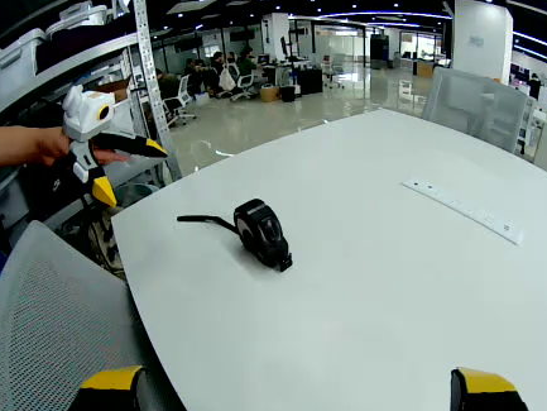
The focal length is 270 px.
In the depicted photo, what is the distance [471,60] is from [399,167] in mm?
5227

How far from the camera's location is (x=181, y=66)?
5693 mm

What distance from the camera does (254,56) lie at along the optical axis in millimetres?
5528

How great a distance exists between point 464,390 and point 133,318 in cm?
42.9

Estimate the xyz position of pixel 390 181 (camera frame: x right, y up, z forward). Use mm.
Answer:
(264, 61, 568)

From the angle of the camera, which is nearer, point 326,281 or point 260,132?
point 326,281

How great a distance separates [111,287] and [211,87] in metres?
6.072

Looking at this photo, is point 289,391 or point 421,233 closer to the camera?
point 289,391

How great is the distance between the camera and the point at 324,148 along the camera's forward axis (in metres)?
0.753

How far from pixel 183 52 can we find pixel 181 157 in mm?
4221

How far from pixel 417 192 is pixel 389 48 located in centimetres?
661.3

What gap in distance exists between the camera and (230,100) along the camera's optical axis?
533.1 centimetres

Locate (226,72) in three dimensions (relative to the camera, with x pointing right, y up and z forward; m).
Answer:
(-0.987, 2.771, 5.031)

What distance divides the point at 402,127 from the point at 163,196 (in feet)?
2.750

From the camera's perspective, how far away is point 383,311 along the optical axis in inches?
11.91

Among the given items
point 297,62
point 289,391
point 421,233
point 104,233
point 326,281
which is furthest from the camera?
point 297,62

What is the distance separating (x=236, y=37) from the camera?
19.169ft

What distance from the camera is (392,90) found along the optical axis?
4579 mm

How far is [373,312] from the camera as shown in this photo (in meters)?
0.304

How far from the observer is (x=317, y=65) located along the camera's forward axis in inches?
204.94

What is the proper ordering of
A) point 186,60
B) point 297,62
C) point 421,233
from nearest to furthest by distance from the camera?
1. point 421,233
2. point 297,62
3. point 186,60

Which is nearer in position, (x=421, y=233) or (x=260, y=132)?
(x=421, y=233)

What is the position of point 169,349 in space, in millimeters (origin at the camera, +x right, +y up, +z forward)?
(-139, -181, 294)
